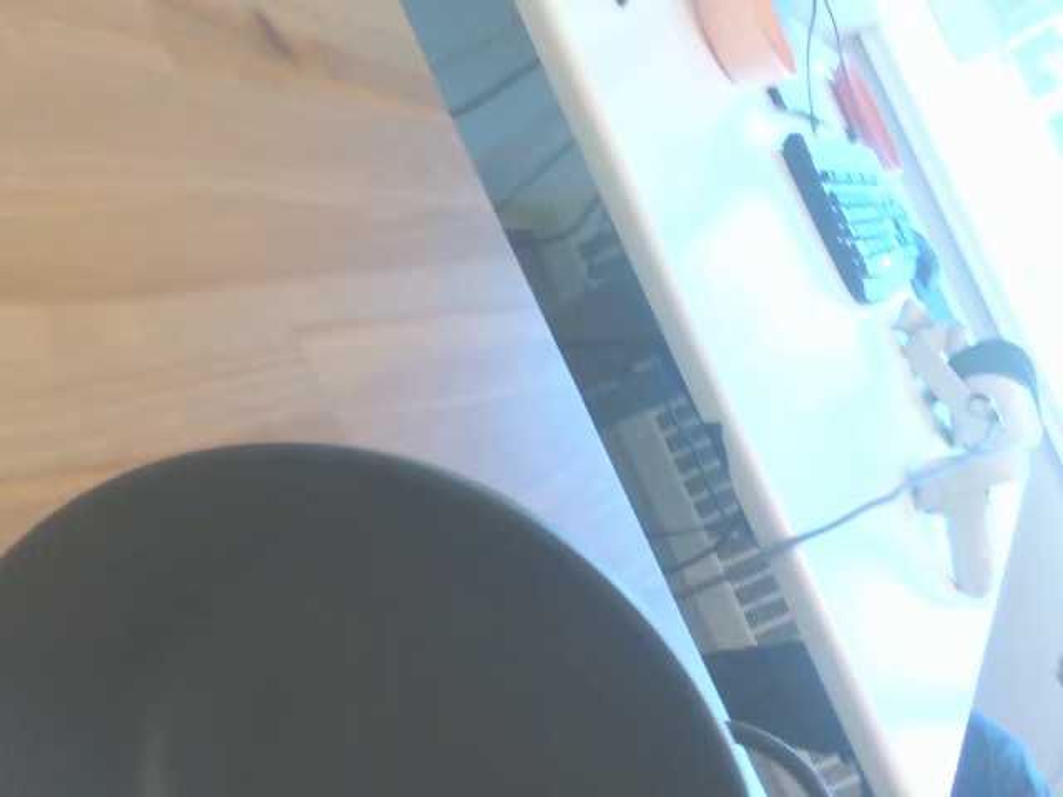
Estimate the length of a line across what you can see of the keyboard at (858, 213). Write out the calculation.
True size ≈ 18.2 cm
Edges: (821, 136), (896, 293)
Size in pixels = √((896 − 821)² + (293 − 136)²) = 174 px
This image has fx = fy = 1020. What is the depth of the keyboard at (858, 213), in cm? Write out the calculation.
Distance from the camera = focal length × true size / size in pixels = 1020 × 18.2 / 174 = 106.7 cm
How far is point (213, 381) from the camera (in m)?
0.307
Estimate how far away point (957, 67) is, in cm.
159.4
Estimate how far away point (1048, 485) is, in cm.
150.4
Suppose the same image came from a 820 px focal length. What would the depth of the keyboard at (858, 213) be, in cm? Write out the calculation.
Distance from the camera = focal length × true size / size in pixels = 820 × 18.2 / 174 = 85.8 cm
